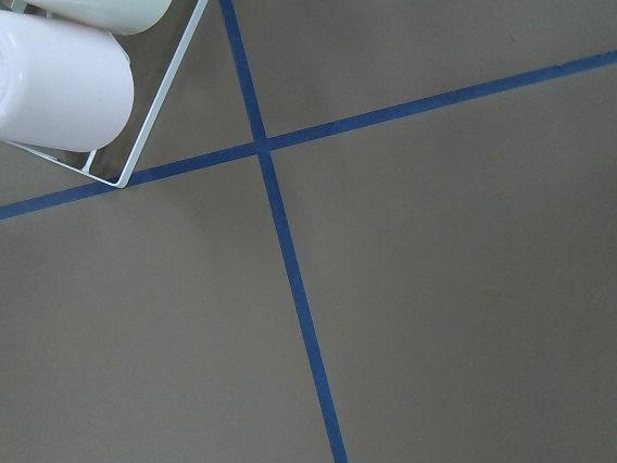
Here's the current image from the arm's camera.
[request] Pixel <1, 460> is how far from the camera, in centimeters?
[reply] About 38.1 centimeters from the camera.
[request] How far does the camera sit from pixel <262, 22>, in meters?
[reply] Close to 0.392 meters.
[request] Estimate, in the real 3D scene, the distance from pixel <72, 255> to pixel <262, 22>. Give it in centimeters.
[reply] Roughly 23.3 centimeters.
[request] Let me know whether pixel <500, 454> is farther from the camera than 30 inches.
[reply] No.
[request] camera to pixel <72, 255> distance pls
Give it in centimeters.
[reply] Roughly 38.6 centimeters from the viewpoint.
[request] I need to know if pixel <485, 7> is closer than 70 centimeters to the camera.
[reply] Yes.
